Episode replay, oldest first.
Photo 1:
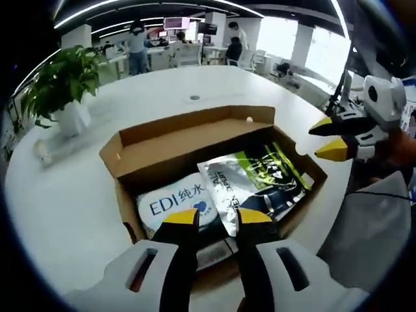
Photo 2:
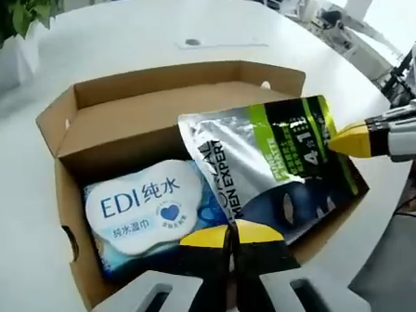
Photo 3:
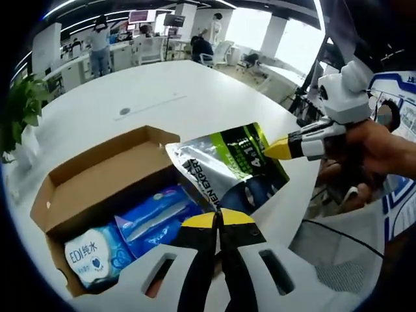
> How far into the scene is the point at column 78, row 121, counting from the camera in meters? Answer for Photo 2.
0.207 meters.
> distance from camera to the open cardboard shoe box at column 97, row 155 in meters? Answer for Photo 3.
0.221 meters.
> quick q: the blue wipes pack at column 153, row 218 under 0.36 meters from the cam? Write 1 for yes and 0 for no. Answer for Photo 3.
1
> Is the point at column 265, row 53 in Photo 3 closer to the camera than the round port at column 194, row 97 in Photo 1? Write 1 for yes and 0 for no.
0
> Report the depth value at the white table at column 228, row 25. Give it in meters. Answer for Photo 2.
0.558 meters.
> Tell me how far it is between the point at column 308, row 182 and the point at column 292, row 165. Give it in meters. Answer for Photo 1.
0.044 meters.
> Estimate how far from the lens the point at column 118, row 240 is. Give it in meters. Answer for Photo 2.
0.141 meters.
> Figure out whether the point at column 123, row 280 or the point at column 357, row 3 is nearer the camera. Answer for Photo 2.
The point at column 123, row 280.
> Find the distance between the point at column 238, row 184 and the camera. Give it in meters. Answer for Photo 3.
0.162 meters.
